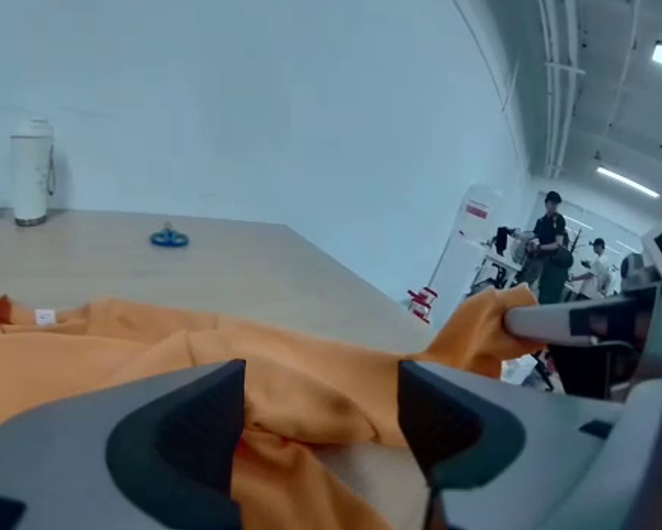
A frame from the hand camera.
The picture puts the spot at column 340, row 347 at a depth of 27 cm.
The distance from the camera to the spot at column 125, row 333 is 17 cm.
Judging by eye, the spot at column 315, row 59 is 53 cm from the camera.
